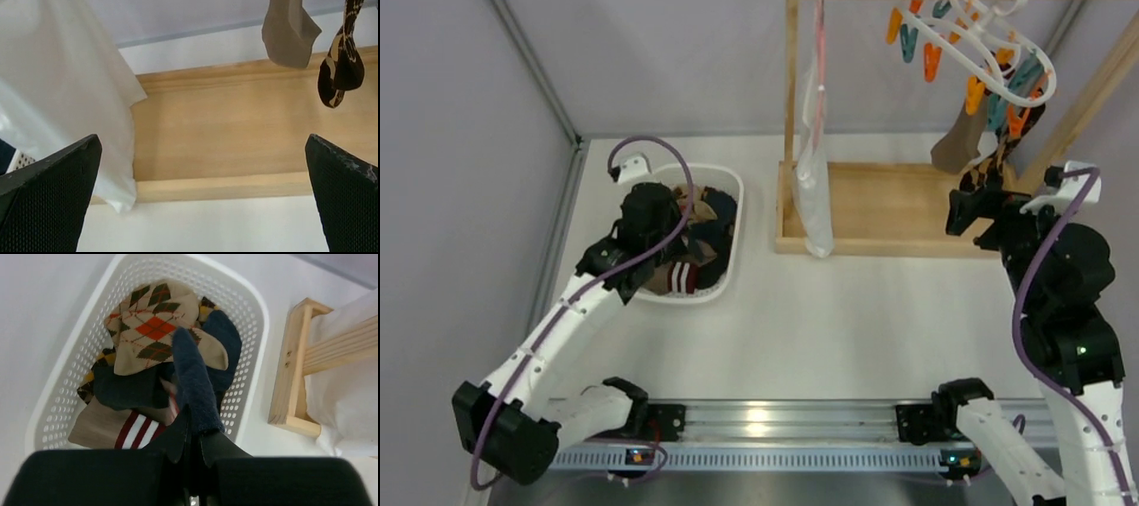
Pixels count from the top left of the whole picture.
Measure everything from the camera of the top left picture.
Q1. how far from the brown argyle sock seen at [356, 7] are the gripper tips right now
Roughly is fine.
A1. 21 cm.

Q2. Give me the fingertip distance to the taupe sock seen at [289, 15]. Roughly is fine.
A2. 27 cm.

